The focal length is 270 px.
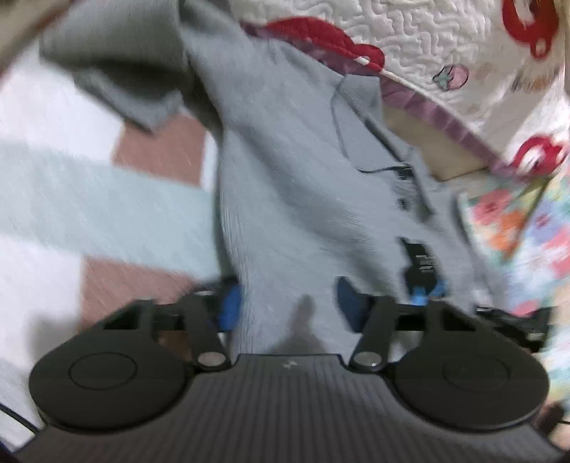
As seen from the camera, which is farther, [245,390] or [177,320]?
[177,320]

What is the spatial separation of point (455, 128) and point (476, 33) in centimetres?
22.0

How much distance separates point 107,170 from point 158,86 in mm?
91

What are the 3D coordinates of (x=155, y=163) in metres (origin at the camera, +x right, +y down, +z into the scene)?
(-0.092, -0.040, 0.165)

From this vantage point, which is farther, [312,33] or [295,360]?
[312,33]

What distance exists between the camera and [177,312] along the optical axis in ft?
0.28

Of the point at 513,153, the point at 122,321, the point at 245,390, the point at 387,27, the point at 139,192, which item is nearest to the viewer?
the point at 245,390

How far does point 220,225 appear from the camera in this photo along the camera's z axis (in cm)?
17.6

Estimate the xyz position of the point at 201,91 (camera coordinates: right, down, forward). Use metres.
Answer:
(-0.081, -0.121, 0.218)

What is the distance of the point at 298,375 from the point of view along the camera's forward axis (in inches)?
2.19

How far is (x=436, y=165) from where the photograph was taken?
23.34 inches

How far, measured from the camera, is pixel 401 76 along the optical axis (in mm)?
367

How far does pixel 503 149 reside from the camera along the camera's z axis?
48.8 cm

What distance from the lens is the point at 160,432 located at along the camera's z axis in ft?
0.12

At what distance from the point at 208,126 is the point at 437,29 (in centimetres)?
37.4

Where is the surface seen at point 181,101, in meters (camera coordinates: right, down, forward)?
(-0.092, -0.103, 0.200)

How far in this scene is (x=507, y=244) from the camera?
0.69 m

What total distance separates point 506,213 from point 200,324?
0.99 meters

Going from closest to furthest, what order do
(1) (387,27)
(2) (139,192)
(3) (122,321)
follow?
(3) (122,321) → (2) (139,192) → (1) (387,27)

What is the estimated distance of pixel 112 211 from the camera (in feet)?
0.44

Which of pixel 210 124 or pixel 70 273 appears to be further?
pixel 210 124

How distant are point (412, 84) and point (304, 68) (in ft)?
0.66

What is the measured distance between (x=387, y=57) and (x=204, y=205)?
360 millimetres
